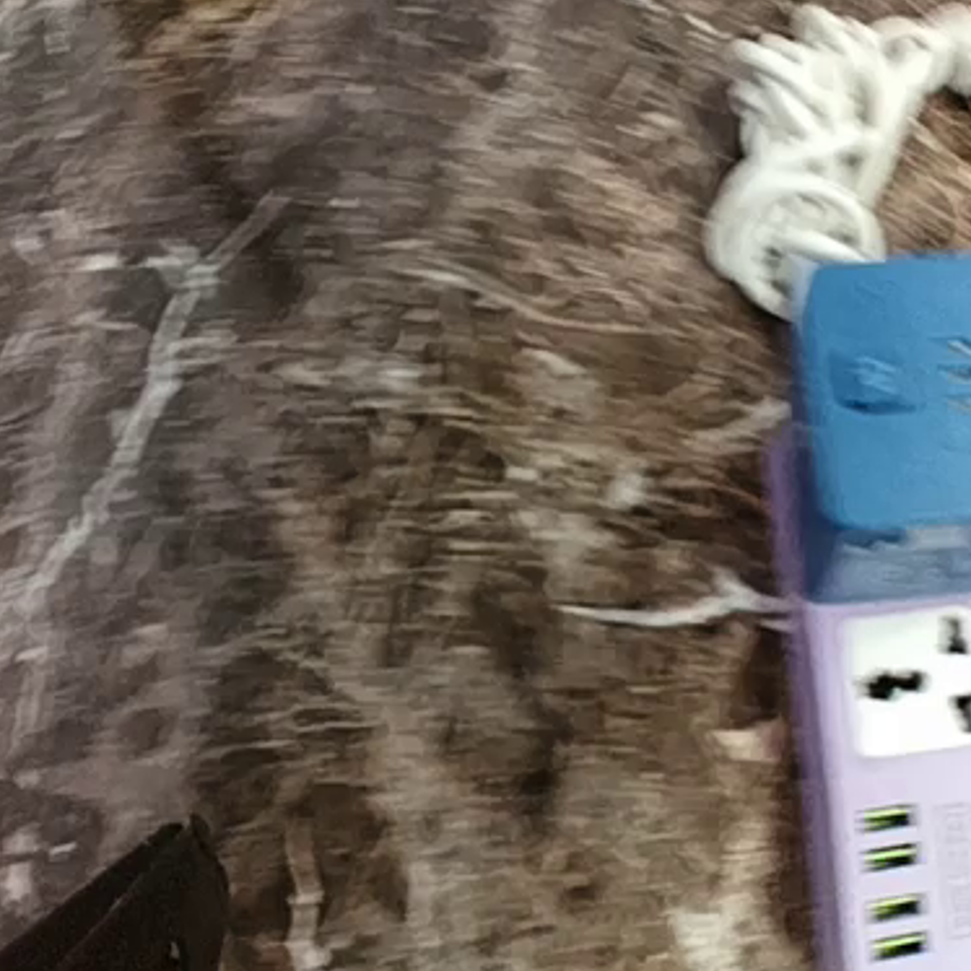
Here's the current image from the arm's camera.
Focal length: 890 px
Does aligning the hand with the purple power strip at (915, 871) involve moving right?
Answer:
Yes.
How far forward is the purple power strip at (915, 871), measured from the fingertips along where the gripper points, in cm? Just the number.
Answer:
5.5
